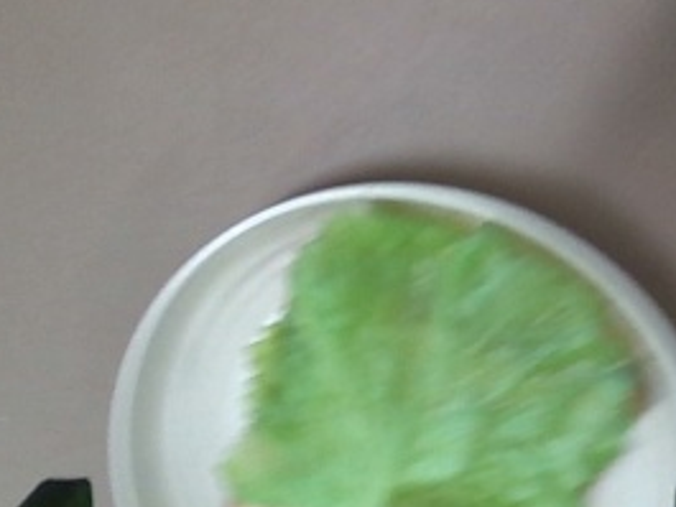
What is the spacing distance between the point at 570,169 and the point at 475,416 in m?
0.083

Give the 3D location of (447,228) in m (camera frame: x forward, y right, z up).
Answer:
(0.310, 0.035, 0.008)

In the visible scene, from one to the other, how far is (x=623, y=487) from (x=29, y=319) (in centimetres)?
22.7

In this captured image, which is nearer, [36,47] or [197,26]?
[197,26]

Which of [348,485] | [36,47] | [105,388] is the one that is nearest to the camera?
[348,485]

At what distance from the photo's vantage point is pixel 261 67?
1.099 feet

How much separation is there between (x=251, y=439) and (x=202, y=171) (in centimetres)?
9.3

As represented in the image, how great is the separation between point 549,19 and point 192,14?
0.400 ft

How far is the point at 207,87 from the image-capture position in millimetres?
343

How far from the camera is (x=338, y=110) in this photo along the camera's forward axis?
1.083 feet

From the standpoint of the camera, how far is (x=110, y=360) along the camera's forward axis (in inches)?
15.24

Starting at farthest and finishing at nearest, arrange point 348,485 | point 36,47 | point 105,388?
point 105,388, point 36,47, point 348,485

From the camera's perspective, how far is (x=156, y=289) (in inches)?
14.64

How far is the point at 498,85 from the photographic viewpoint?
310mm

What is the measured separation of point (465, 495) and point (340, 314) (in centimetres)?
6.7

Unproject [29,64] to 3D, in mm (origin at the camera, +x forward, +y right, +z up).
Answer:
(364, -110, 68)

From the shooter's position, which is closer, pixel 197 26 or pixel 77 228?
pixel 197 26

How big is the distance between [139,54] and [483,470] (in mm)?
181

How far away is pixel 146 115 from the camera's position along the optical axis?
1.161 ft

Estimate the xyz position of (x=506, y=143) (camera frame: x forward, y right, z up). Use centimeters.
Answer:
(31.4, 5.5, 3.6)

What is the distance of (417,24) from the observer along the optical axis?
1.026 ft

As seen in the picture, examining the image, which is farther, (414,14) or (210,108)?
(210,108)

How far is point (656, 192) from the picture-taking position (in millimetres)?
302
